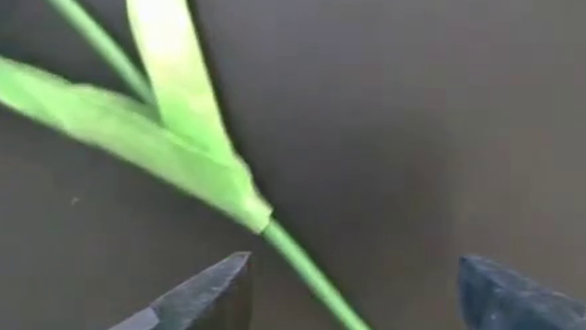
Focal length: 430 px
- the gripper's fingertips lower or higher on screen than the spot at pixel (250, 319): higher
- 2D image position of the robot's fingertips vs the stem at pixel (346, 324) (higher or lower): higher
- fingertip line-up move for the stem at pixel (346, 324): 0.001m left, 0.041m down
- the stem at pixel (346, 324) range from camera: 0.158m
